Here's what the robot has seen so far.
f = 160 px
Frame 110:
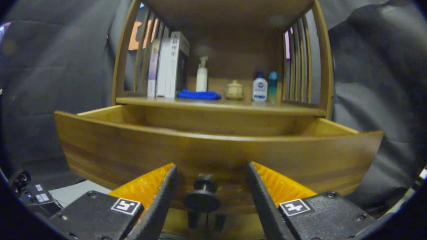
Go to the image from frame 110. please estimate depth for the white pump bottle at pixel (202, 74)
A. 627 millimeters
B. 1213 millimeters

A. 627 millimeters

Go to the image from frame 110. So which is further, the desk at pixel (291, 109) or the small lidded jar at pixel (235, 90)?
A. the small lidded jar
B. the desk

A. the small lidded jar

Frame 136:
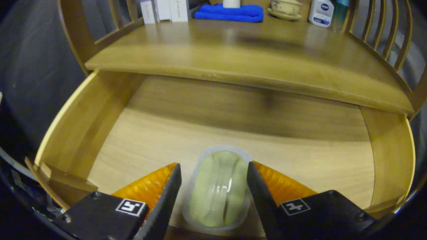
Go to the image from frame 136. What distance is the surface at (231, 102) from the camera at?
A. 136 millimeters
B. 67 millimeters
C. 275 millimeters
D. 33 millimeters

C. 275 millimeters

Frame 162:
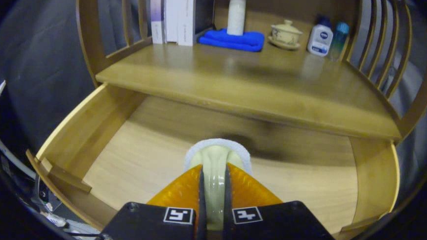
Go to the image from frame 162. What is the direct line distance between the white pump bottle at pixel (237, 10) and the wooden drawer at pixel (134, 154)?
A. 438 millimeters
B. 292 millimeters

A. 438 millimeters

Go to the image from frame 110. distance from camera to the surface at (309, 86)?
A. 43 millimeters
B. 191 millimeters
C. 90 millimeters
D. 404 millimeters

D. 404 millimeters

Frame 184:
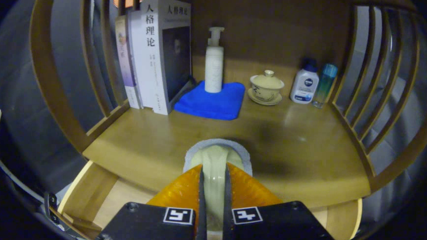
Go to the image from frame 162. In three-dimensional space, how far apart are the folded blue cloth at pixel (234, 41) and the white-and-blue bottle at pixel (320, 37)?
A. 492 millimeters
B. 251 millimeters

B. 251 millimeters

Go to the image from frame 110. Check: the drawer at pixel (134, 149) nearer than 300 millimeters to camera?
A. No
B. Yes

B. Yes

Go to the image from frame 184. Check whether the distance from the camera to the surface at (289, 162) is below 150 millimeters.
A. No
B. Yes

A. No

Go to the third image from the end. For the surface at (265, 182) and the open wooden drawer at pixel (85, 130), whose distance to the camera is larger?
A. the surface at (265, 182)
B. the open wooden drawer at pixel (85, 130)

B. the open wooden drawer at pixel (85, 130)

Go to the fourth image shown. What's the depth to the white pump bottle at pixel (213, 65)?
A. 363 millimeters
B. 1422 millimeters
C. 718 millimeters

A. 363 millimeters

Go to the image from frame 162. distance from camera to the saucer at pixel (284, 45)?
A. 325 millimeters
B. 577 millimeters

A. 325 millimeters

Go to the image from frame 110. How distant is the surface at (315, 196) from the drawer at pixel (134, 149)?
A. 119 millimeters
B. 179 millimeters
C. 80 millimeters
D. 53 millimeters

B. 179 millimeters

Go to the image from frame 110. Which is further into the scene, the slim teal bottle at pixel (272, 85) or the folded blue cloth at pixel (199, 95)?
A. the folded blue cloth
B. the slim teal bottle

B. the slim teal bottle

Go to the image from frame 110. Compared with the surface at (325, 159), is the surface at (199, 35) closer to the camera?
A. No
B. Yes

A. No

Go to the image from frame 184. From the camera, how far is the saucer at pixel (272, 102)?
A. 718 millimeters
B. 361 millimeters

B. 361 millimeters

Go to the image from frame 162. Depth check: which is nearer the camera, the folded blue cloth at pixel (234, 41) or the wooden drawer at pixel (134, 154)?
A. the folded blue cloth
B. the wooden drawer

B. the wooden drawer

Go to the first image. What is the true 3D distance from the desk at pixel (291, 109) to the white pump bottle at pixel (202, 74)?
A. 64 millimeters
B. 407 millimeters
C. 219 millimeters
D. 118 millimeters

B. 407 millimeters

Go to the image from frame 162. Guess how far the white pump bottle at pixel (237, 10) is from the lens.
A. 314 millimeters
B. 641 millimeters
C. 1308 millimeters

A. 314 millimeters

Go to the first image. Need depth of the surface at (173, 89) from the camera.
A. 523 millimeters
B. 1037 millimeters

A. 523 millimeters

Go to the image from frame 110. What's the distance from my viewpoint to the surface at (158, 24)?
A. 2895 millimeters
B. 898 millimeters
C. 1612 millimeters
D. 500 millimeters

D. 500 millimeters

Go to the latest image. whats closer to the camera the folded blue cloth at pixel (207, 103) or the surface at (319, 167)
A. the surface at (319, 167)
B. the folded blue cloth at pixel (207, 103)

A. the surface at (319, 167)

